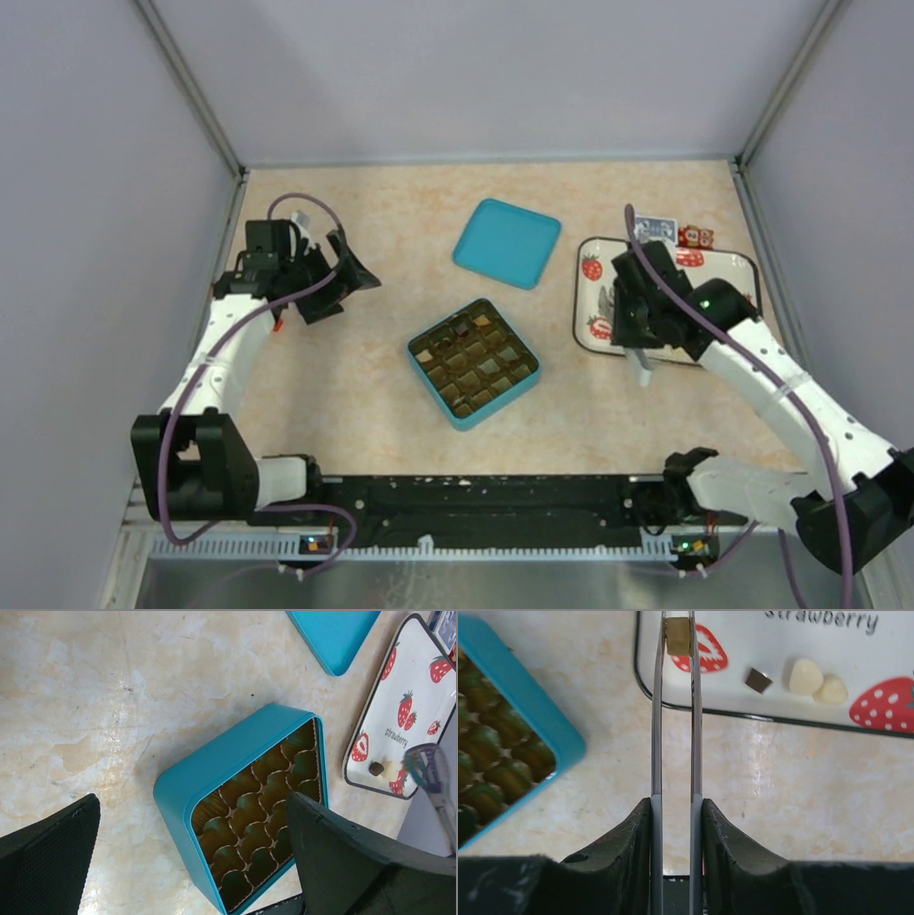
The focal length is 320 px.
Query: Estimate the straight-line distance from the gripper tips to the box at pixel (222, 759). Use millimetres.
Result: It's 152 millimetres.
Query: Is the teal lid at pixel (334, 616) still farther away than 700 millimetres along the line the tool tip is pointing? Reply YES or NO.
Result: NO.
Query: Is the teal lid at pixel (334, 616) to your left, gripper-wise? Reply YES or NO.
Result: NO.
